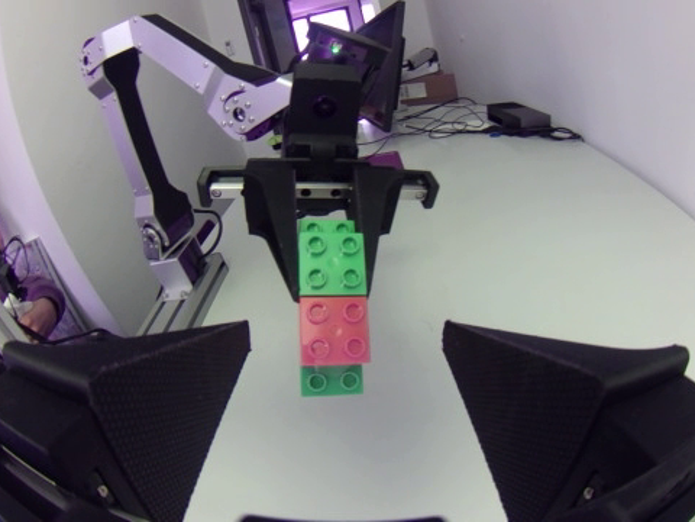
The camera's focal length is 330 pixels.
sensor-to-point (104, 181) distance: 117 cm
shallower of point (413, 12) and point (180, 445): Point (180, 445)
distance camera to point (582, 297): 32 cm
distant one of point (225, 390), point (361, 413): Point (361, 413)
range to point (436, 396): 28 cm
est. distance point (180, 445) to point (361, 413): 25 cm
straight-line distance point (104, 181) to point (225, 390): 156 cm
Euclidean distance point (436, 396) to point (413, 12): 272 cm
